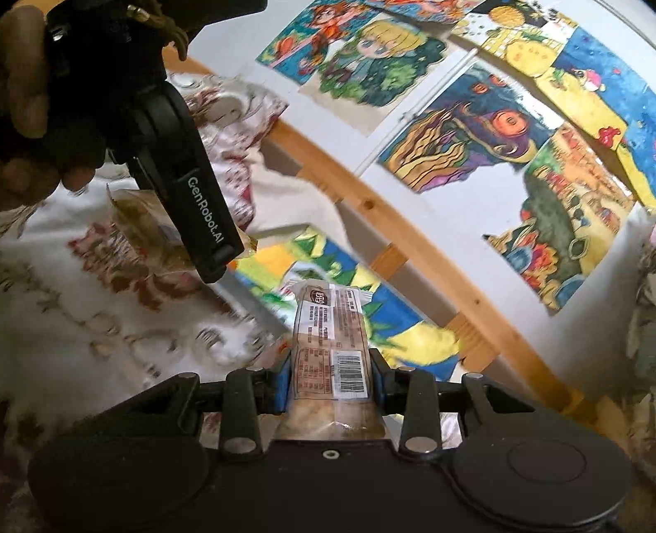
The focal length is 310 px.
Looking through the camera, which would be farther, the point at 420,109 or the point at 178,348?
the point at 420,109

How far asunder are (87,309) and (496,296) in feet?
2.183

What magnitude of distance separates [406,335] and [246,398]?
1.508 feet

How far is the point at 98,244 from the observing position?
0.821 feet

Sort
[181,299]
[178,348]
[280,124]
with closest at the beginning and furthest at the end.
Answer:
[178,348], [181,299], [280,124]

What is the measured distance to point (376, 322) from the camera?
1.615 ft

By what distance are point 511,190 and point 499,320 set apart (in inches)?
11.00

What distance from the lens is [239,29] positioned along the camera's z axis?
0.856m

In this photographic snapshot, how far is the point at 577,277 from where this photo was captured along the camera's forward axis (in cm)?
50.2

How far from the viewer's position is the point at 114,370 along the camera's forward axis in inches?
6.26

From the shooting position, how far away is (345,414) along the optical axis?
9.6cm

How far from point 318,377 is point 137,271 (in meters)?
0.260

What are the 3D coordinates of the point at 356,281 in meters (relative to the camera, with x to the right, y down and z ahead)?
(0.050, 0.026, 0.544)

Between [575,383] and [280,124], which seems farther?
[280,124]

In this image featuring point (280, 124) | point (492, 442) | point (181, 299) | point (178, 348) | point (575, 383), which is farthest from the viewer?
point (280, 124)

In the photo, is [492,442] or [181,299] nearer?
[492,442]

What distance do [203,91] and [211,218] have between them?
0.456 meters

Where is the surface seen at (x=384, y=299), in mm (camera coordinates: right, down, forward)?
(99, 58, 534)

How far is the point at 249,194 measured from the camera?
0.504 metres

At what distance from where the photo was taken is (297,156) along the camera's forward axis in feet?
2.216

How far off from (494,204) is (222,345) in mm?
579

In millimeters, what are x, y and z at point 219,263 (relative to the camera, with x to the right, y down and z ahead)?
(-49, -2, 134)

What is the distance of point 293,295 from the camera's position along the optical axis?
15.78 inches
